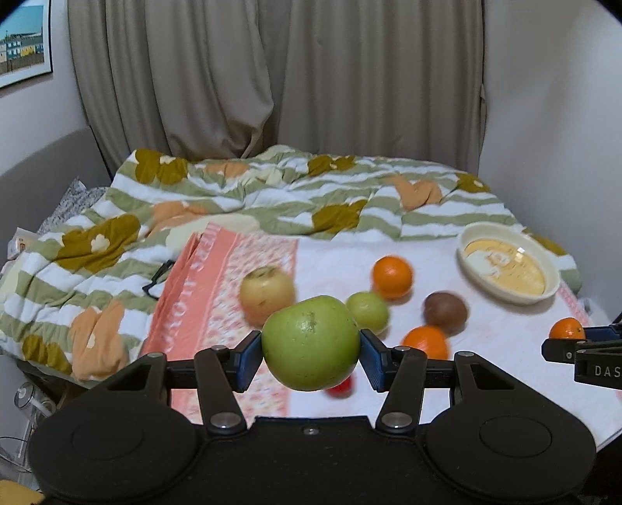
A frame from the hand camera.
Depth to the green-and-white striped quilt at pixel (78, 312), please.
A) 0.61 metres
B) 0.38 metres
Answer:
A)
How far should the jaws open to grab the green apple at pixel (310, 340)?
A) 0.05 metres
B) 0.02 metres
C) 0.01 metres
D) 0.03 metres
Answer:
A)
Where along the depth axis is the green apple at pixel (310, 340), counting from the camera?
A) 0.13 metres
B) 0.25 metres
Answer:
A)
